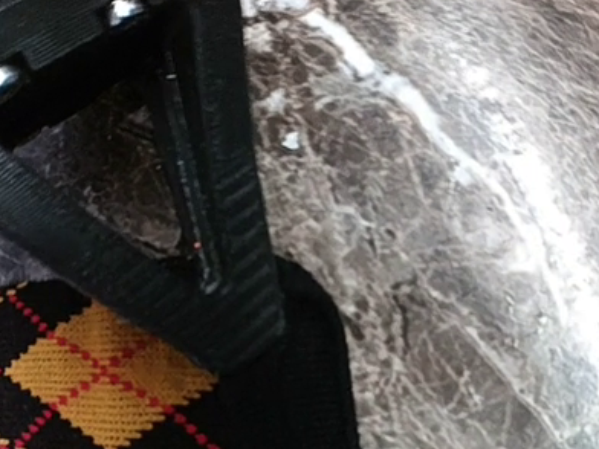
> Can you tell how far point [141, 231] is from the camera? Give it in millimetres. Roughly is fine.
119
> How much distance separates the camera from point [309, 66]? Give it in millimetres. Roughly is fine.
120
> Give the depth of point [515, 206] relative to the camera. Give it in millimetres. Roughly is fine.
101
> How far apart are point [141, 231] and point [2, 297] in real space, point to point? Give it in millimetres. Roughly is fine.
43
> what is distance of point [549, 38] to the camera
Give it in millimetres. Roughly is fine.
108
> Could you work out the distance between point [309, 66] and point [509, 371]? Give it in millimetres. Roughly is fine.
80
